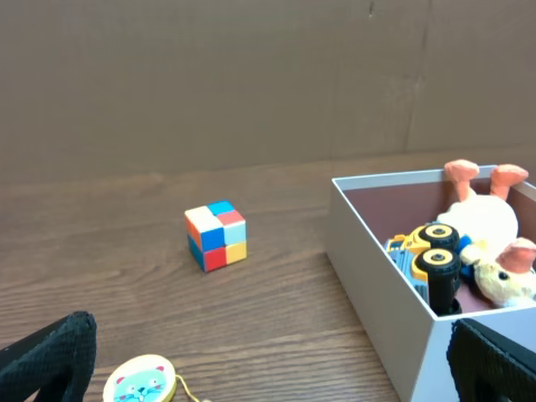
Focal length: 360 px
Input: Is it false that the plush duck near (500, 255) sits right of the photo's centre?
[A] yes [B] no
Output: B
Input: In a mirror-image copy of the picture, is the plush duck near (500, 255) farther right than the cube near (214, 221)?
[A] yes [B] no
Output: B
Input: If the gripper's shell got scuffed by the cube near (214, 221), which side, left or right in the camera's view, would the scuff most likely be on?
[A] right [B] left
Output: B
